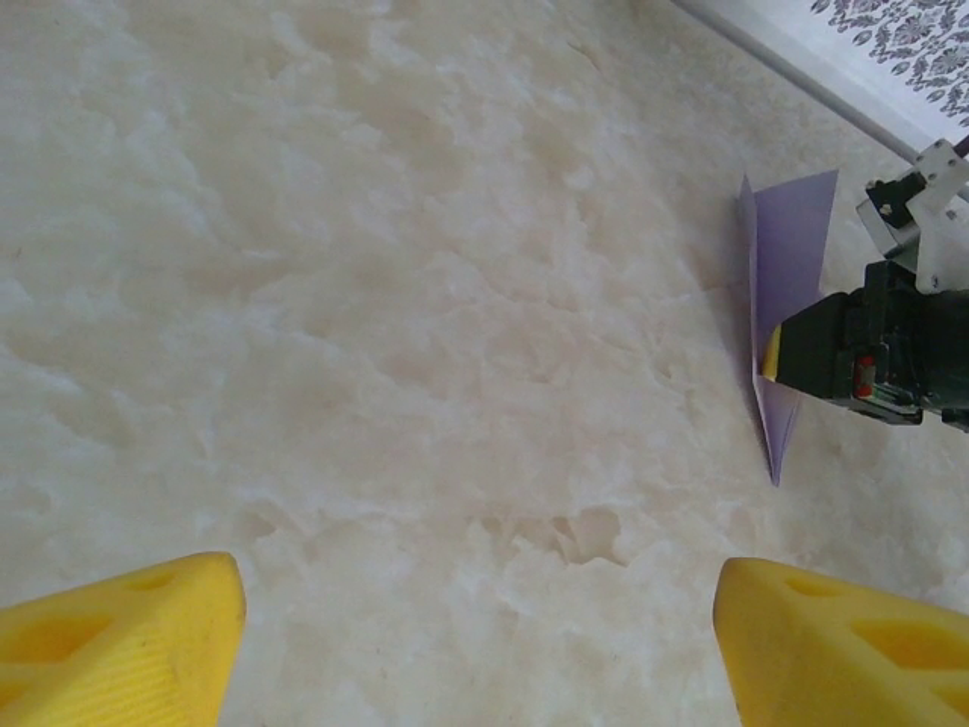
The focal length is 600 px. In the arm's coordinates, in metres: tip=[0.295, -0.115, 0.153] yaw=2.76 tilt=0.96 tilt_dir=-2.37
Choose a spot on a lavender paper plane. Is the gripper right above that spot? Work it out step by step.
Lavender paper plane: pixel (785, 218)
Spot straight below the gripper: (275, 599)
Gap right in the picture ≈ 0.287 m
Gap up in the picture ≈ 0.237 m
Picture right, in the arm's axes = (cos(yaw), sin(yaw)) = (cos(2.76), sin(2.76)) = (-0.928, 0.372)
Picture up, in the arm's axes = (-sin(yaw), cos(yaw)) = (-0.372, -0.928)
Move = gap right × picture right + gap up × picture up = 0.287 × (-0.928, 0.372) + 0.237 × (-0.372, -0.928) = (-0.355, -0.113) m
Target = tip + move = (0.295, -0.115) + (-0.355, -0.113) = (-0.060, -0.228) m
Length of the move = √((-0.355)² + (-0.113)²) = 0.373 m
Lined up (within 0.02 m)? 0.373 ≥ 0.02, so no
